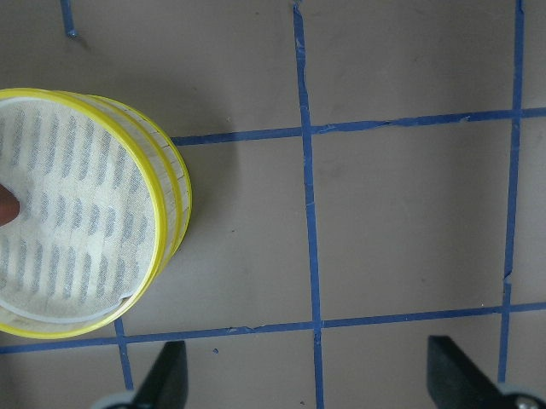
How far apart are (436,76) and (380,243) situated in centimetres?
19.7

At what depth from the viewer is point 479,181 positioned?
457 millimetres

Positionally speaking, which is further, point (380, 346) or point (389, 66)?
point (380, 346)

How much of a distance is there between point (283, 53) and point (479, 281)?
1.171 feet

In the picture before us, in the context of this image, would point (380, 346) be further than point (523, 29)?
Yes

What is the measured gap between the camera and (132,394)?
51.2 centimetres

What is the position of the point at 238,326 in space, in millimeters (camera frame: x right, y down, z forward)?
(-45, 152, 493)

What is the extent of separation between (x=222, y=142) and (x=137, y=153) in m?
0.134

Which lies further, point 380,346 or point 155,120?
point 380,346

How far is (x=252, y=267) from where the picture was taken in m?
0.477

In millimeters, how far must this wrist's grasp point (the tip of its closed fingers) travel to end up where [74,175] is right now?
296

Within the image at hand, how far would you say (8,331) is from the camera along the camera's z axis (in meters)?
0.347

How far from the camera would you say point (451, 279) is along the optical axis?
484 millimetres

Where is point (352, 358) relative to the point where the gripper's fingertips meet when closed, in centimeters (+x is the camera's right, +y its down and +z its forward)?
(8.7, 13.8, 34.4)

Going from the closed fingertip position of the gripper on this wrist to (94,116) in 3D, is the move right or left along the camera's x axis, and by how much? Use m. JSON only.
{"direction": "left", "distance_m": 0.157}

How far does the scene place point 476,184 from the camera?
45.8 centimetres

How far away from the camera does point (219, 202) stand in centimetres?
46.0

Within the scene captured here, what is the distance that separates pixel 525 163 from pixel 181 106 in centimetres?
39.6

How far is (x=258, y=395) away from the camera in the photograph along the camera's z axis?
51.4cm

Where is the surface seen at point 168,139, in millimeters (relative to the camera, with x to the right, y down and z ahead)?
(-118, -72, 439)

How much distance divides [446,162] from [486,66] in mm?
110

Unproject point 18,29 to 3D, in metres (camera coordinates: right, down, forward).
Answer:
(-0.273, -0.187, 0.418)

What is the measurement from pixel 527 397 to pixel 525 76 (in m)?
0.436

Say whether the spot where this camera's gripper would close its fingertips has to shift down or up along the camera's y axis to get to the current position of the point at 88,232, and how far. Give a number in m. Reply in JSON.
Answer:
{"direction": "up", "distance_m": 0.031}

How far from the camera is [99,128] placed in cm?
35.4
